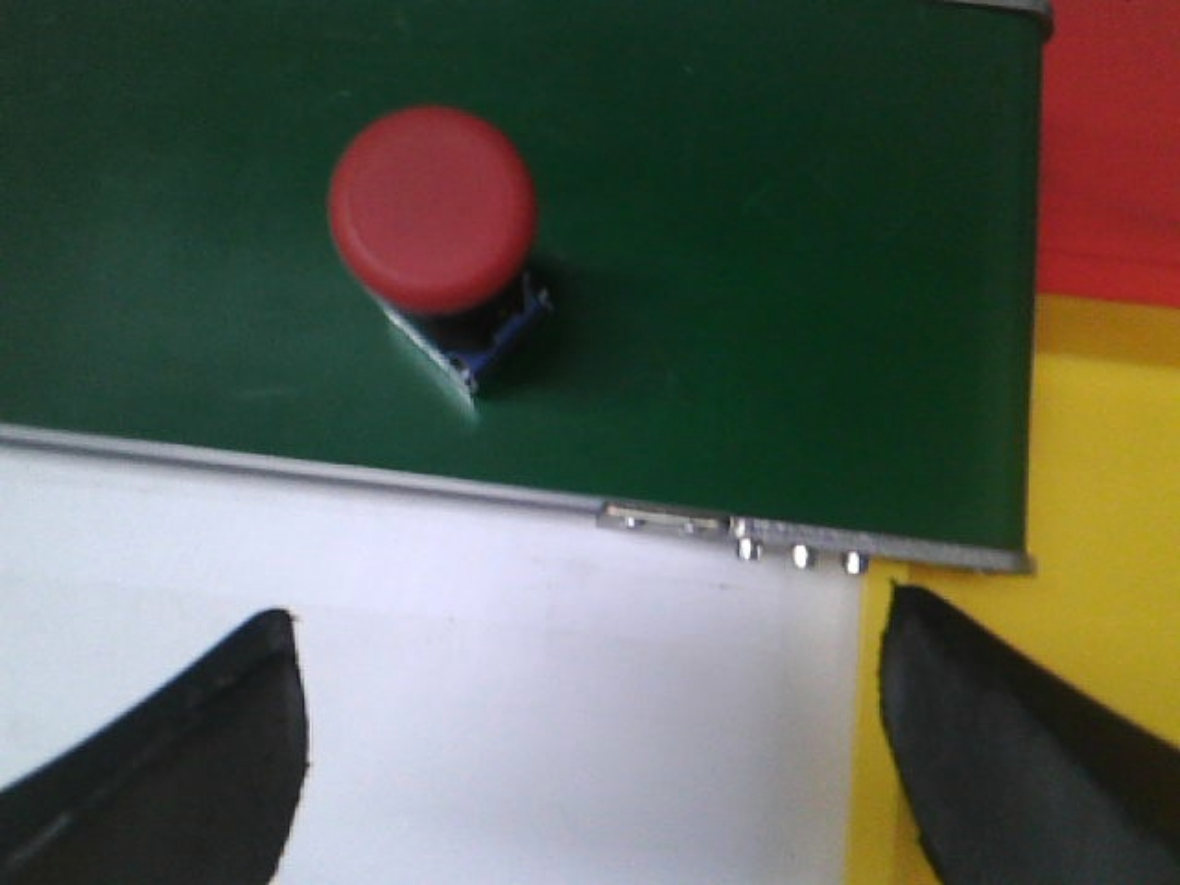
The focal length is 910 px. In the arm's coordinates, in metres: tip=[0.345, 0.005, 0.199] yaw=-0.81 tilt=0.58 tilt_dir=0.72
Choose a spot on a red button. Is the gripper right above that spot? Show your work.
Red button: at (432, 201)
Where the gripper would land: (591, 641)
Offset right in the picture ≈ -0.028 m
Offset up in the picture ≈ 0.082 m
Picture right, in the arm's axes = (cos(yaw), sin(yaw)) = (cos(-0.81), sin(-0.81)) = (0.689, -0.724)
Picture up, in the arm's axes = (-sin(yaw), cos(yaw)) = (0.724, 0.689)
Move = offset right · picture right + offset up · picture up = -0.028 · (0.689, -0.724) + 0.082 · (0.724, 0.689) = (0.040, 0.077) m
Goal = tip + move = (0.345, 0.005) + (0.040, 0.077) = (0.385, 0.082) m
Length of the move = √(0.040² + 0.077²) = 0.087 m
Lined up (within 0.02 m)? 0.087 ≥ 0.02, so no
